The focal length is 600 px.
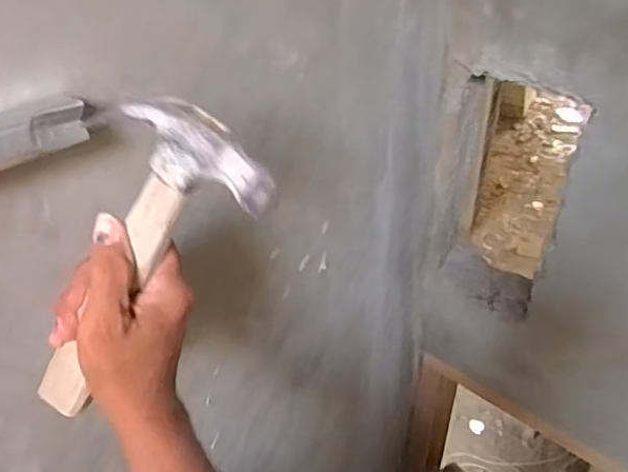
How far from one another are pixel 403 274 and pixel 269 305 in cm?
36.4

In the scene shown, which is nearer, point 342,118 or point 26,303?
point 26,303

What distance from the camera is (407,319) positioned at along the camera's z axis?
1091mm

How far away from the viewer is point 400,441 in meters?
1.394

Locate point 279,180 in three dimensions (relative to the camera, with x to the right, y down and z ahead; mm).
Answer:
(-36, -57, 620)

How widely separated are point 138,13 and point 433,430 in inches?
49.39

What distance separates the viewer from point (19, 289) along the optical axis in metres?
0.440

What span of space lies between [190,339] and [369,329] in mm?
427

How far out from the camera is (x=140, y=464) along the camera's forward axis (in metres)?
0.376

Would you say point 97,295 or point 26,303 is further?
point 26,303

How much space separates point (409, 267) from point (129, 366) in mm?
719

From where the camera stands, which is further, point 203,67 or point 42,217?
point 203,67

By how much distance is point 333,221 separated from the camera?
2.475 feet

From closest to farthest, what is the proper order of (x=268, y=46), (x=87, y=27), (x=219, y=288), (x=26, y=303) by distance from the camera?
(x=87, y=27)
(x=26, y=303)
(x=268, y=46)
(x=219, y=288)

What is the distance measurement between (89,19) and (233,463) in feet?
2.065

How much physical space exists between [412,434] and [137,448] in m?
1.127

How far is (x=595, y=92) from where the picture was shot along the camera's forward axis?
67.6 cm

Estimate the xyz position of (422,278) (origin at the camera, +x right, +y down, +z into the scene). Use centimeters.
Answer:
(19.2, 7.6, 107.1)

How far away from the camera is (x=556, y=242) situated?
2.741 feet

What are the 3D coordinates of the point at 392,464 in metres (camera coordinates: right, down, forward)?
(0.185, 0.536, 1.419)

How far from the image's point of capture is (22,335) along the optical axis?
45.9 cm

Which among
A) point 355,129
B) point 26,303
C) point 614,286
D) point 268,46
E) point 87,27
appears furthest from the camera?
point 614,286

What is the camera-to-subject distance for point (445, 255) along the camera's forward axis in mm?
1065
